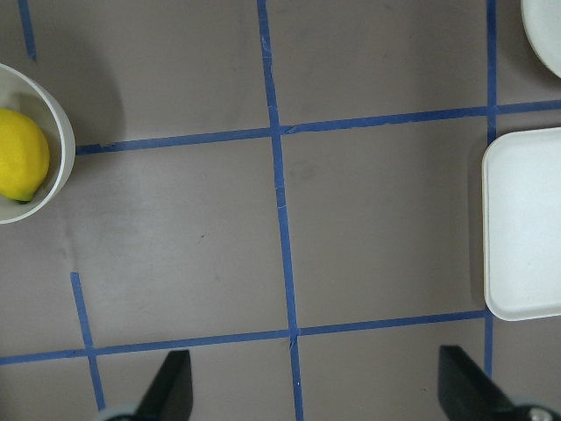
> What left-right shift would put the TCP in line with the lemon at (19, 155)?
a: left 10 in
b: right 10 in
a
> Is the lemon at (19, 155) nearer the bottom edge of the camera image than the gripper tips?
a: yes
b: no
b
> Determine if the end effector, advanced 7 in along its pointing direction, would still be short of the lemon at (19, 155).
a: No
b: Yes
b
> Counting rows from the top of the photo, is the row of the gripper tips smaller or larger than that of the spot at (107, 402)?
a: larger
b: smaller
b
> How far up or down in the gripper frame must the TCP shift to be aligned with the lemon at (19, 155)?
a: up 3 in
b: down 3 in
a
